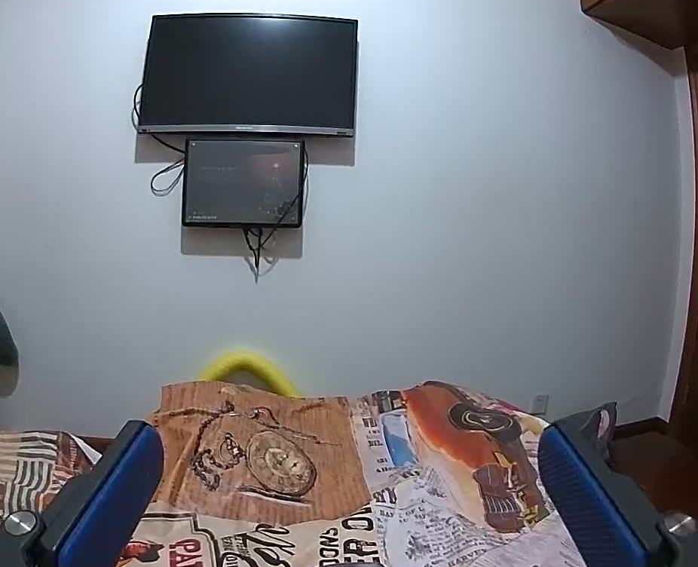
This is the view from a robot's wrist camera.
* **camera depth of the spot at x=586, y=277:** 1.81 meters
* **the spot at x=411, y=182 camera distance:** 1.62 meters
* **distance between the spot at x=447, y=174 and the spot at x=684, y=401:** 1.64 meters
